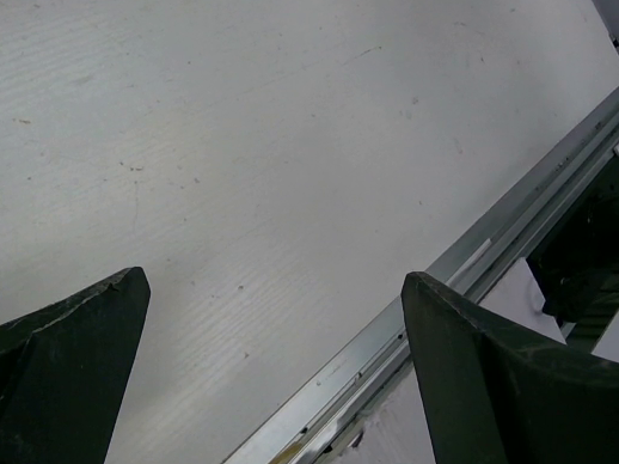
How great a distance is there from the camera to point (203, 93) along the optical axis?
275 millimetres

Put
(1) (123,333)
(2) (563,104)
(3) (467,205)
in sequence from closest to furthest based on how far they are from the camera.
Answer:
(1) (123,333) → (3) (467,205) → (2) (563,104)

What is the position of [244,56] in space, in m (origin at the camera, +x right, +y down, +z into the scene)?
(-0.041, -0.111, 0.293)

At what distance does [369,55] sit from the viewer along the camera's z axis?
1.140 ft

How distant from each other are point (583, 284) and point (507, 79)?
0.195 metres

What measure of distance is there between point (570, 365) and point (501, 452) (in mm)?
20

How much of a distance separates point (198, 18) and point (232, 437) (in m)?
0.244

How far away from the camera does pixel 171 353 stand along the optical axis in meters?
0.242

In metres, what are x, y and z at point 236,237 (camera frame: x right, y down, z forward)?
(-0.043, 0.003, 0.270)

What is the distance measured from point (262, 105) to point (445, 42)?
19.1 cm

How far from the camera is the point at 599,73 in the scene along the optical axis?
20.14 inches

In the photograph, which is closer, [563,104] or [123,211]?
[123,211]

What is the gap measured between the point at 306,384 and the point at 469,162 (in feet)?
0.729

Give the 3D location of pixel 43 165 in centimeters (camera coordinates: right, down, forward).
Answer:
(-13.2, -3.3, 22.5)

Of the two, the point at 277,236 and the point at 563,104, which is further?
the point at 563,104

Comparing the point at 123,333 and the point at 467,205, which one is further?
the point at 467,205

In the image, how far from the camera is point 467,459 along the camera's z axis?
0.097 metres

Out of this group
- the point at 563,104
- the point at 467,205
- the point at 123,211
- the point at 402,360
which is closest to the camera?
the point at 123,211

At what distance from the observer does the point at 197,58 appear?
0.277 meters

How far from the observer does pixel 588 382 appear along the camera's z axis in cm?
6.2

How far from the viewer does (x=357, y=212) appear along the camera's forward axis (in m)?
0.318

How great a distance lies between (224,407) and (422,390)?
15.2cm

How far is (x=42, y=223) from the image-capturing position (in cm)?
22.0
